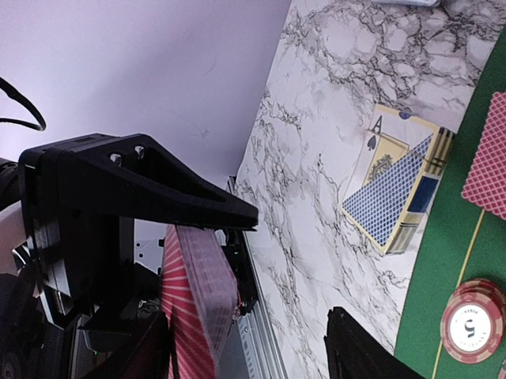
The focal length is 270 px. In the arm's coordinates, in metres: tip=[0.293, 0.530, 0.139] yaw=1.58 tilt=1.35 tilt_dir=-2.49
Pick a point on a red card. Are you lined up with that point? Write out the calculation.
Red card: at (482, 185)
Going straight down, the gripper lands at: (249, 325)
Offset right in the picture ≈ 0.054 m
Offset up in the picture ≈ 0.051 m
Picture right, in the arm's axes = (cos(yaw), sin(yaw)) = (cos(1.58), sin(1.58)) = (-0.009, 1.000)
Picture up, in the arm's axes = (-sin(yaw), cos(yaw)) = (-1.000, -0.009)
Move = offset right · picture right + offset up · picture up = 0.054 · (-0.009, 1.000) + 0.051 · (-1.000, -0.009) = (-0.051, 0.054) m
New position = tip + move = (0.293, 0.530) + (-0.051, 0.054) = (0.242, 0.584) m
Length of the move = √((-0.051)² + 0.054²) = 0.074 m
Lined up (within 0.02 m)? 0.074 ≥ 0.02, so no
